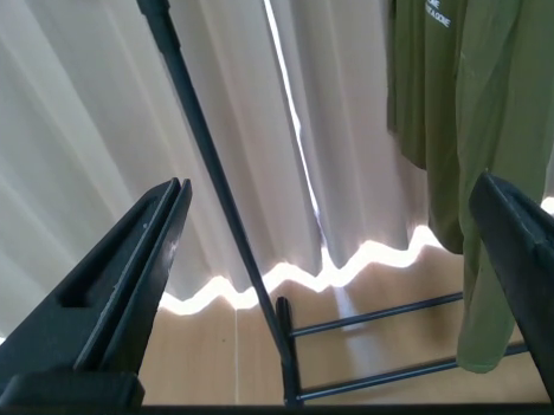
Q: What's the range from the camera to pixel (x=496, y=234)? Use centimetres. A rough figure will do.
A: Its depth is about 17 cm.
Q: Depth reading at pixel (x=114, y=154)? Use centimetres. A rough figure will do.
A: Pixel (x=114, y=154) sits about 83 cm away.
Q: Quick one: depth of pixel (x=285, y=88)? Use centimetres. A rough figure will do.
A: Maybe 77 cm.
